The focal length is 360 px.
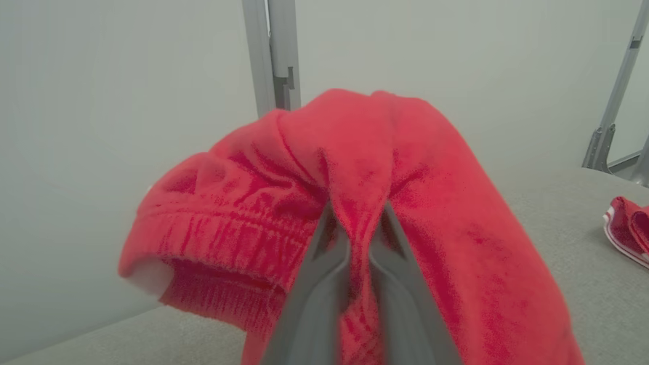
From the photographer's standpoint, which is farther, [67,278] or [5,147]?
[67,278]

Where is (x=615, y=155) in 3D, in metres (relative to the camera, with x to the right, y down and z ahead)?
(0.932, -0.087, 1.028)

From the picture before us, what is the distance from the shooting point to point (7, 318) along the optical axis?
1.643 feet

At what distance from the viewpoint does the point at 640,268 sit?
314mm

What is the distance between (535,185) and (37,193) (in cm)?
65.4

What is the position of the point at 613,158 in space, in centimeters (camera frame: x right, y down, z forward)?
(92.6, -7.8, 103.3)

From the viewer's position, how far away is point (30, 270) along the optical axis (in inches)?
19.27

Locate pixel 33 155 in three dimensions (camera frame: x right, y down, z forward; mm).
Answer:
(-336, -32, 439)

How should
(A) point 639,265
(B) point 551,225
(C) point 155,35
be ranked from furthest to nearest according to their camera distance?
(C) point 155,35
(B) point 551,225
(A) point 639,265

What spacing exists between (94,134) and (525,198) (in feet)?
1.82

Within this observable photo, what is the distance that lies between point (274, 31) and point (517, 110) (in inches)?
23.27

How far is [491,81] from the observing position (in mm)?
707

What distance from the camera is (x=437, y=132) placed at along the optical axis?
4.90 inches

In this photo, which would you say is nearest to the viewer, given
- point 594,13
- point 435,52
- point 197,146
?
point 197,146

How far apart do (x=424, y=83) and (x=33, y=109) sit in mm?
563

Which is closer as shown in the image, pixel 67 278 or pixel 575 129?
pixel 67 278

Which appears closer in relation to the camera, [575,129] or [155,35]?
[155,35]

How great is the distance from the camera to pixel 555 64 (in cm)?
76.9

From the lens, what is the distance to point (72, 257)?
0.51m

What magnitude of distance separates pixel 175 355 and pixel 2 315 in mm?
391

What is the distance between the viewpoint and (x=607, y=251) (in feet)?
1.13

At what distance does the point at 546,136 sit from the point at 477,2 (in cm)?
46.0

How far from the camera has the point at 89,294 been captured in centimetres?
53.5
